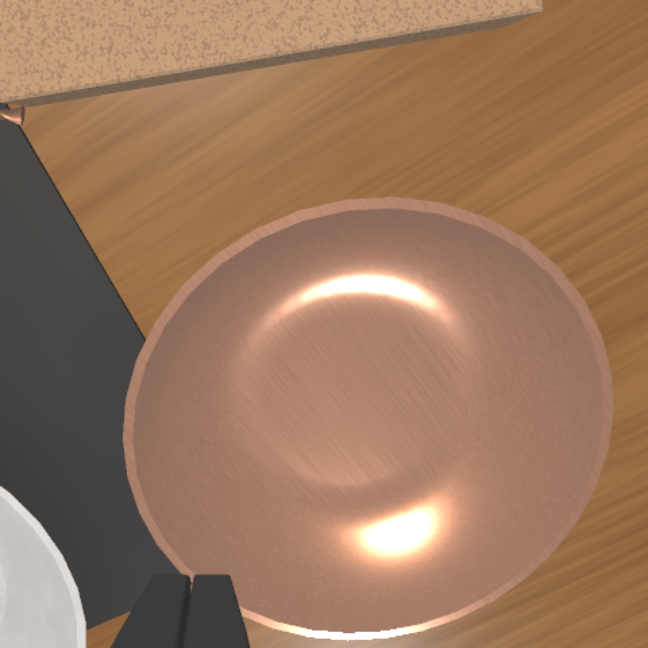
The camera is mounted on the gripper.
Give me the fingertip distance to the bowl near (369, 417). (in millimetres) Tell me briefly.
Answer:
That's about 129 mm.
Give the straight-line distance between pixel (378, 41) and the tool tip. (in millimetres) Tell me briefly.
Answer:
I'd put it at 144 mm.
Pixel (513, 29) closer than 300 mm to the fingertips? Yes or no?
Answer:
Yes
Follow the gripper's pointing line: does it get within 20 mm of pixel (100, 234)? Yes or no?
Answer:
No
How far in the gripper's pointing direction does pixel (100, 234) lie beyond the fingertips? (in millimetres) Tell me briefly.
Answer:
Estimated 120 mm.
